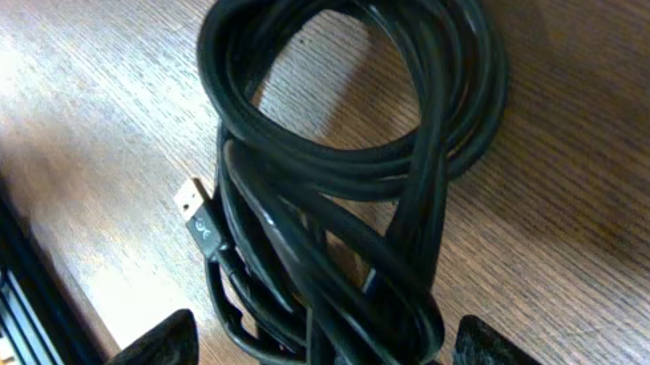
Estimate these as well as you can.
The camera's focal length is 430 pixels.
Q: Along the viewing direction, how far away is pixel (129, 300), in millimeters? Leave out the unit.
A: 246
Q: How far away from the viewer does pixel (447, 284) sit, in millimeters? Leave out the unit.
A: 135
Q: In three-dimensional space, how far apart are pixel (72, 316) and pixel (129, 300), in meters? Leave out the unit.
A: 0.08
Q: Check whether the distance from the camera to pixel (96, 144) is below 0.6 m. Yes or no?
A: yes
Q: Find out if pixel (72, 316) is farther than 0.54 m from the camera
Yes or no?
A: no
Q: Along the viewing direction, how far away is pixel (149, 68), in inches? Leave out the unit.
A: 8
